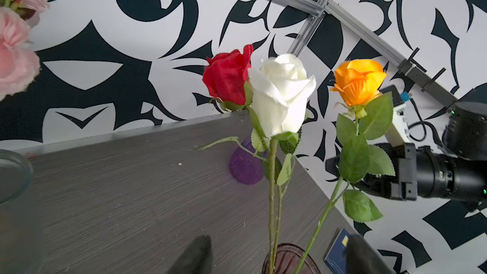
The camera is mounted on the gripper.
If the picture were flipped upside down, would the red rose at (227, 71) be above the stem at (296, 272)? no
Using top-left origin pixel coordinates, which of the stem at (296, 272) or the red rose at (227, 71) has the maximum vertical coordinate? the stem
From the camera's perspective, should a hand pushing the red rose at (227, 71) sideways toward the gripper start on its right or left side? left
